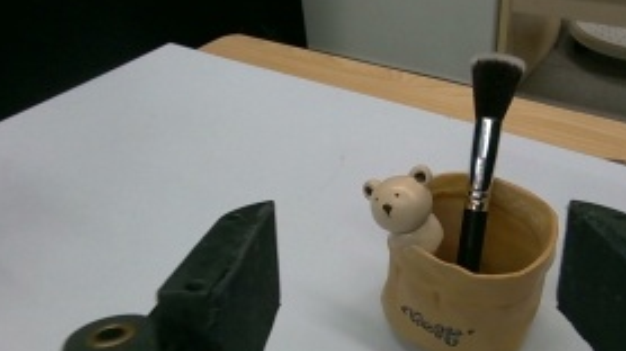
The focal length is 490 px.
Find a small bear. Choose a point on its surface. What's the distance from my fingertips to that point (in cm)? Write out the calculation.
Where the fingertips would meet: at (415, 233), depth ≈ 11.2 cm
Small bear: at (399, 194), depth ≈ 20.8 cm
Ahead = object depth - fingertip depth = 20.8 - 11.2 = 9.6 cm
Right of the fingertips ≈ 0.1 cm
Down from the fingertips ≈ -1.1 cm
Distance = sqrt(ahead^2 + right^2 + down^2) = sqrt(9.6^2 + 0.1^2 + (-1.1)^2) = 9.7 cm
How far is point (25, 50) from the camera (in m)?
1.03
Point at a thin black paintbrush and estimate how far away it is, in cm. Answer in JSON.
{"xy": [496, 66], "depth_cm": 23.2}
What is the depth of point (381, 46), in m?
1.68
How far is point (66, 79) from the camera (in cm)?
112.3
